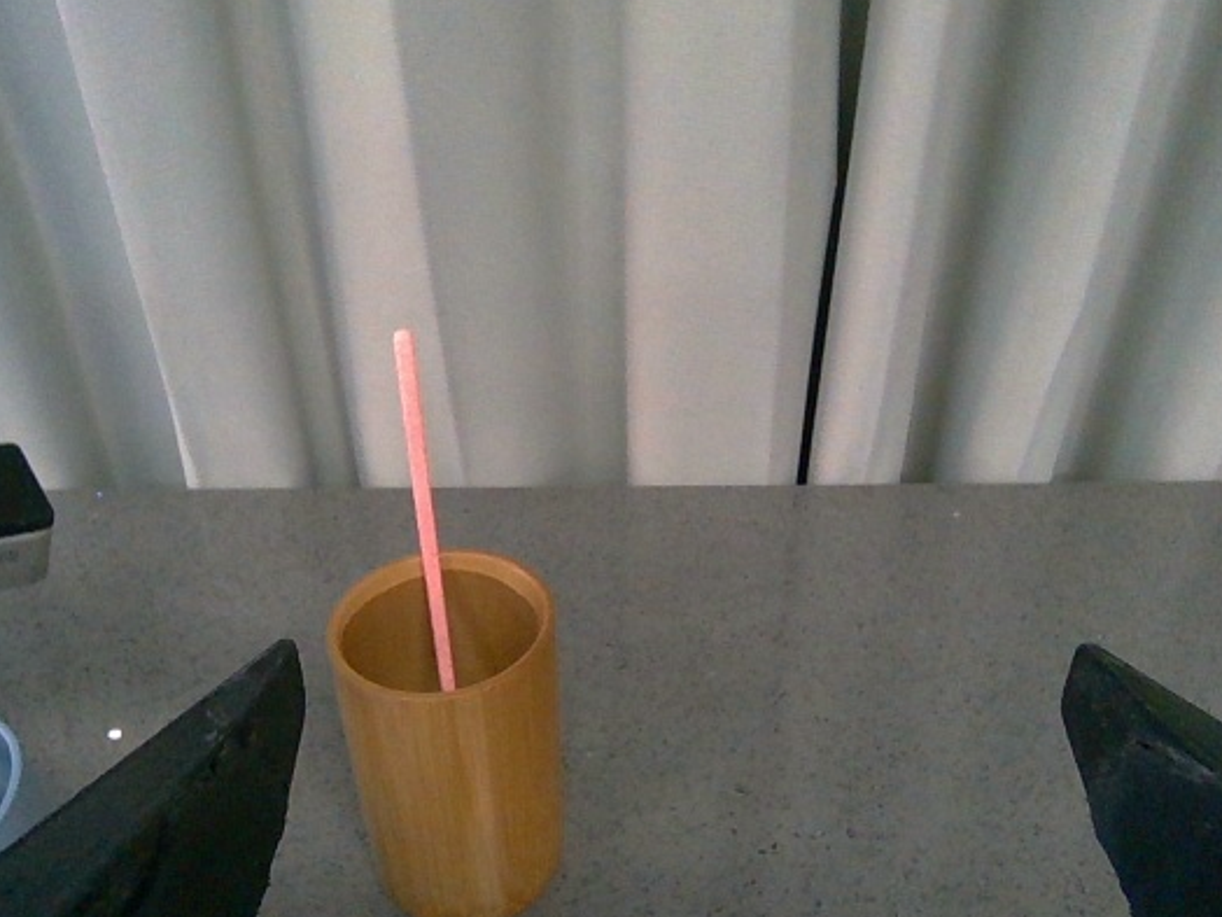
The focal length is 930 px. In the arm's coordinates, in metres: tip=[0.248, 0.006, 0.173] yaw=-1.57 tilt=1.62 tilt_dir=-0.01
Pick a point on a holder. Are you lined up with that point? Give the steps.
Holder: at (448, 752)
Spot straight below the gripper: below the picture
Error right in the picture ≈ -0.059 m
Error up in the picture ≈ 0.153 m
Picture right, in the arm's axes = (cos(yaw), sin(yaw)) = (cos(-1.57), sin(-1.57)) = (0.001, -1.000)
Picture up, in the arm's axes = (-sin(yaw), cos(yaw)) = (1.000, 0.001)
Move = error right × picture right + error up × picture up = -0.059 × (0.001, -1.000) + 0.153 × (1.000, 0.001) = (0.153, 0.059) m
Target = tip + move = (0.248, 0.006) + (0.153, 0.059) = (0.401, 0.065) m
Distance to move = √(0.153² + 0.059²) = 0.164 m
Lined up (within 0.02 m)? 0.164 ≥ 0.02, so no
